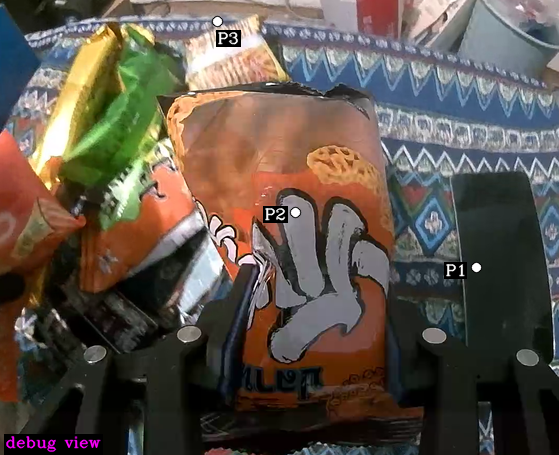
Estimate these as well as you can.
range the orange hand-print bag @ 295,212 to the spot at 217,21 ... 0.28 m
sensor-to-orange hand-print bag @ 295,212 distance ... 0.10 m
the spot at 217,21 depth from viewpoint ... 0.27 m
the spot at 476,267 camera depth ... 0.20 m
